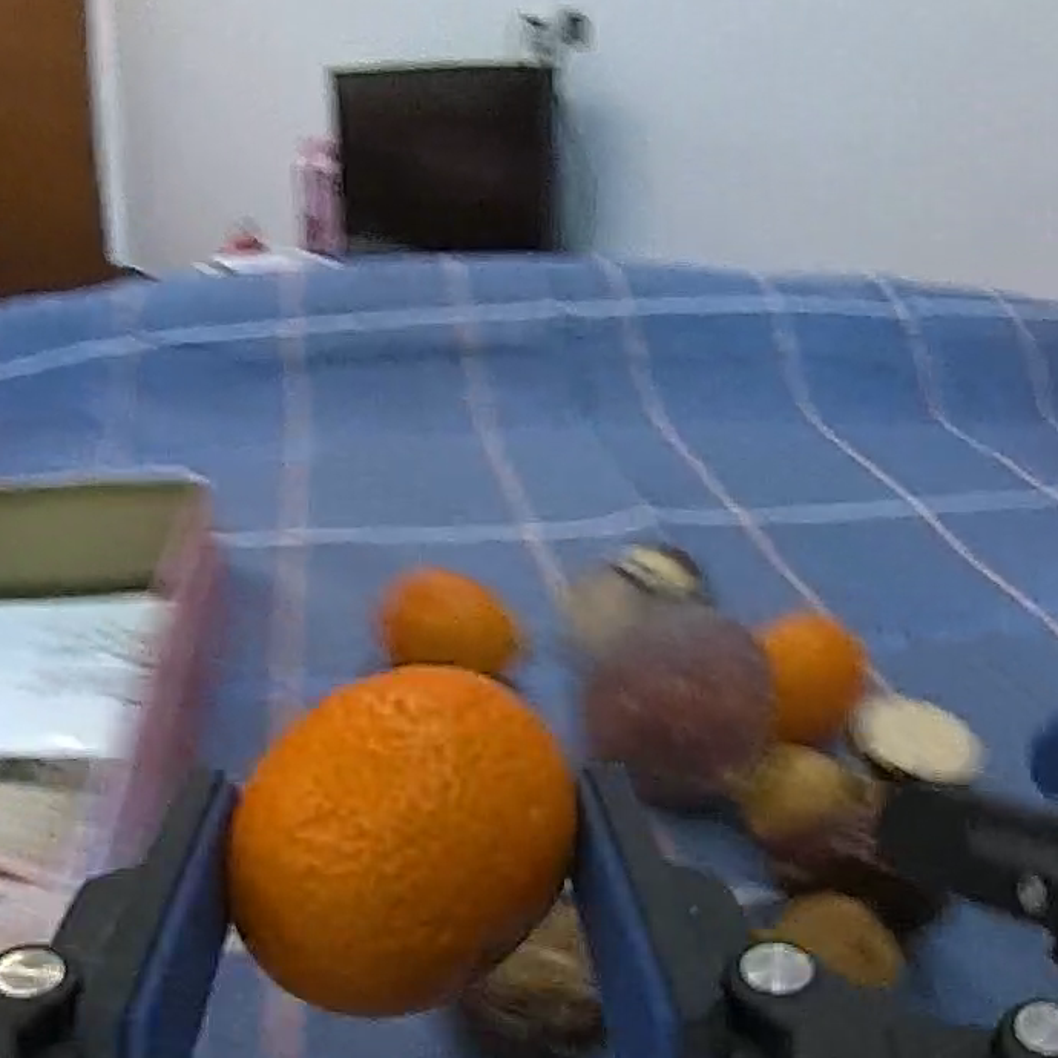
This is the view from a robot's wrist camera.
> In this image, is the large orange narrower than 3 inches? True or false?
True.
